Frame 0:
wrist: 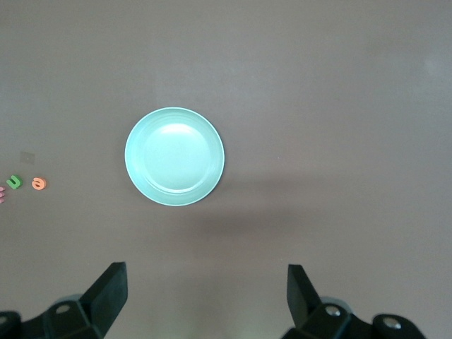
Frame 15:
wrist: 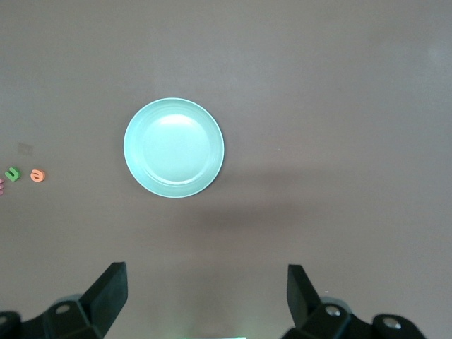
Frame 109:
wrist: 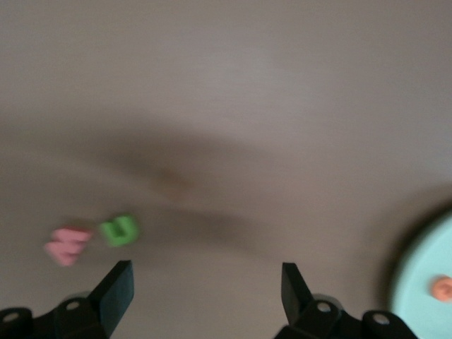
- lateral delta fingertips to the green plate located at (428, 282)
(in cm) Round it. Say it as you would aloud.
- twenty-one centimetres right
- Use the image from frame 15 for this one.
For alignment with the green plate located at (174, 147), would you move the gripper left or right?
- left
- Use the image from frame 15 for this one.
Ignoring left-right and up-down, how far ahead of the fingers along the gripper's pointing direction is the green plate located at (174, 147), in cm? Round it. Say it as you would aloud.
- forty-one centimetres
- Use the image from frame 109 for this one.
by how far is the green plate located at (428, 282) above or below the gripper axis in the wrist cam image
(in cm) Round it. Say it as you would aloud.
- six centimetres down
